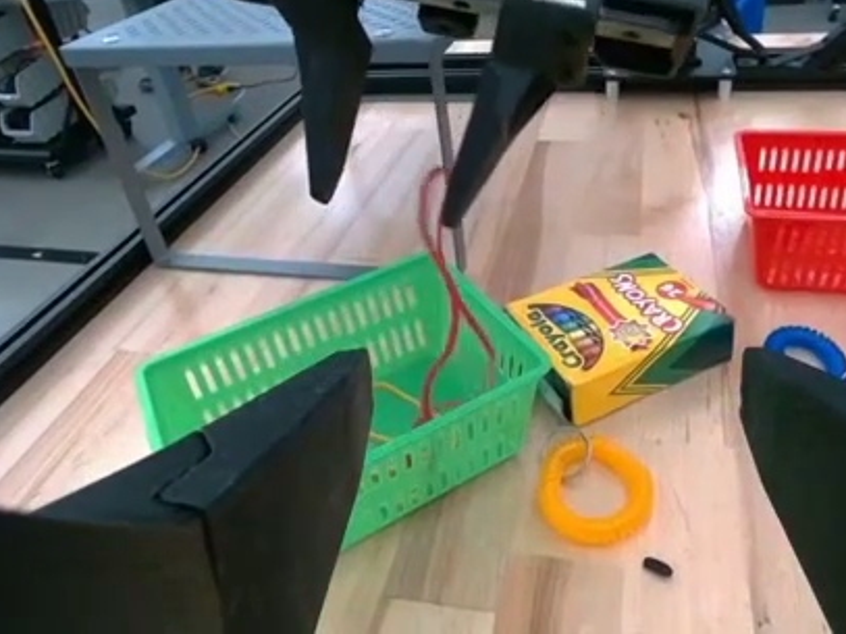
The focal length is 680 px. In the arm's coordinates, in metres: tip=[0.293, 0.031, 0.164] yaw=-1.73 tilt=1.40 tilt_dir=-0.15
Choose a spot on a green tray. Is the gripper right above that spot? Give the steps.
Green tray: pixel (437, 468)
Where the gripper would land: below the image
Error right in the image ≈ -0.050 m
Error up in the image ≈ 0.115 m
Image right, in the arm's axes = (cos(yaw), sin(yaw)) = (cos(-1.73), sin(-1.73)) = (-0.159, -0.987)
Image up, in the arm's axes = (-sin(yaw), cos(yaw)) = (0.987, -0.159)
Move = error right × image right + error up × image up = -0.050 × (-0.159, -0.987) + 0.115 × (0.987, -0.159) = (0.121, 0.031) m
Target = tip + move = (0.293, 0.031) + (0.121, 0.031) = (0.414, 0.062) m
Length of the move = √(0.121² + 0.031²) = 0.125 m
Lined up (within 0.02 m)? 0.125 ≥ 0.02, so no
